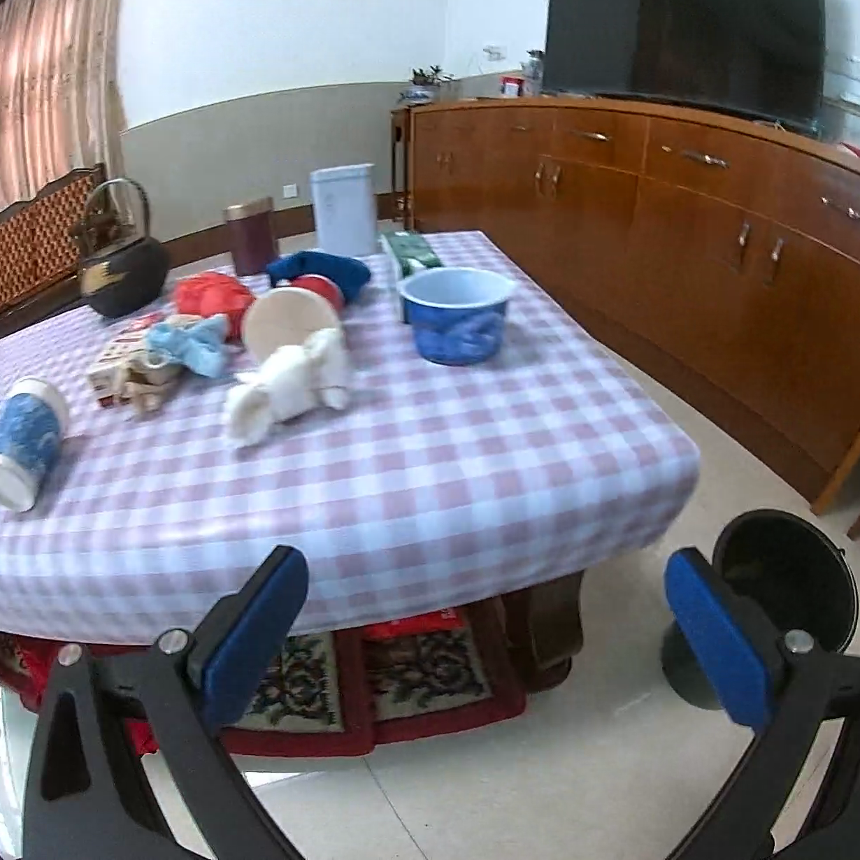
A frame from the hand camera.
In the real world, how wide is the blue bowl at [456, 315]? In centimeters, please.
7.4
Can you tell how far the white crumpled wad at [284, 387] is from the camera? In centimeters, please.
23.7
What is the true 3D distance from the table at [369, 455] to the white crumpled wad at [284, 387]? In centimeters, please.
6.8
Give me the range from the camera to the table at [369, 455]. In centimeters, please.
23.5
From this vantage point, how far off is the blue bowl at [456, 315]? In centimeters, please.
27.9
